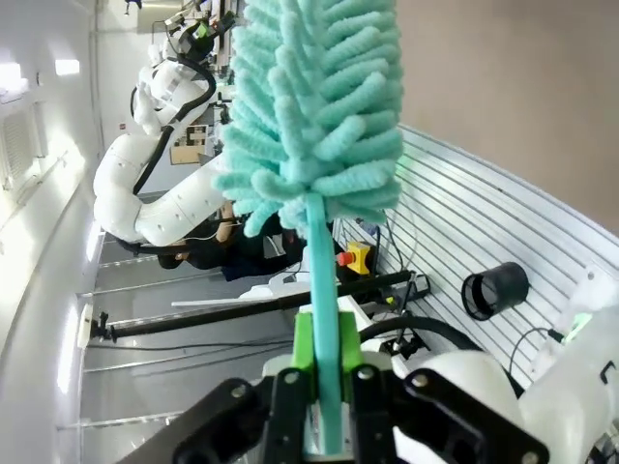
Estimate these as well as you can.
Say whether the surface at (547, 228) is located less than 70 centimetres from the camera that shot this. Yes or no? yes
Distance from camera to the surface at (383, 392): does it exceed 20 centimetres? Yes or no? no
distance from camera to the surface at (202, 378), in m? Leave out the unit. 2.815
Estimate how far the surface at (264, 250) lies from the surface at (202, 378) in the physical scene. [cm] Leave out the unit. 128.1
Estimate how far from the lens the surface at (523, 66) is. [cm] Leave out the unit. 32.5
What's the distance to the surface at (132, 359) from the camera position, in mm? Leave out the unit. 2855
